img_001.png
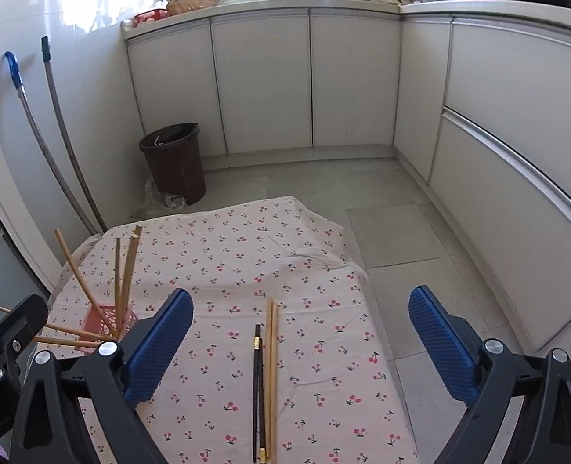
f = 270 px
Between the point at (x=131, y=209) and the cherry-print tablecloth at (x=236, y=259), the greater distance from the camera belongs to the point at (x=131, y=209).
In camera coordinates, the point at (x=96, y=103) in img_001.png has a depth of 71.9 cm.
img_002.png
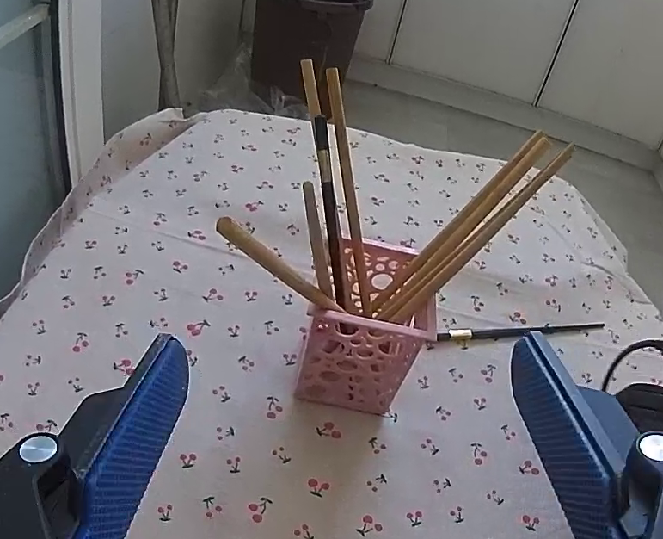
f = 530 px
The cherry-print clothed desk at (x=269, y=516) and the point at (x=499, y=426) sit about 18.4 cm from each other.
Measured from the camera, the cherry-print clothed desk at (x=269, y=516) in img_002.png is 30.4 cm away.
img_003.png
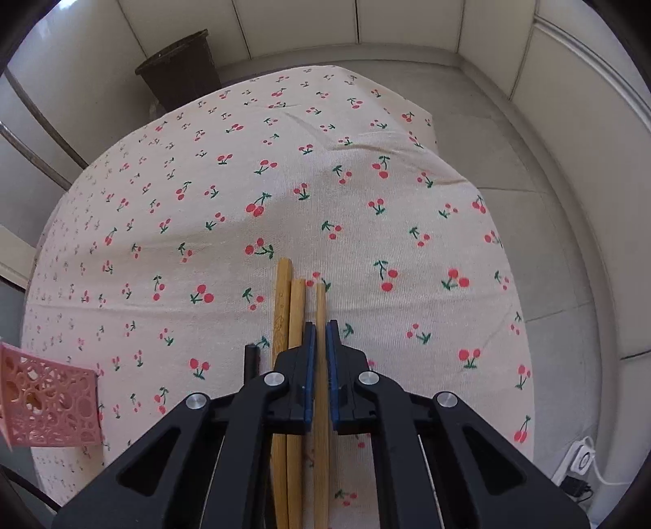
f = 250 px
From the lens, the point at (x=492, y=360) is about 10.6 cm away.
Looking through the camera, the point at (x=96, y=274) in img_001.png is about 46.1 cm away.
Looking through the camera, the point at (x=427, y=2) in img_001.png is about 56.3 cm away.
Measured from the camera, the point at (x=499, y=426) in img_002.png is 38.0 cm away.
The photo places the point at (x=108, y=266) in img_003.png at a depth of 15.8 cm.
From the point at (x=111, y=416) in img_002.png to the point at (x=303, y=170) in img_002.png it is 48.5 cm.
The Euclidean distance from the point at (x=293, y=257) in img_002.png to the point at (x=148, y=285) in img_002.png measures 13.0 cm.
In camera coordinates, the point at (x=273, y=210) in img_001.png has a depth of 56.8 cm.
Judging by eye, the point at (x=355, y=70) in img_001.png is 96.8 cm from the camera.
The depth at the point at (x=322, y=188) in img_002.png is 33.2 cm.
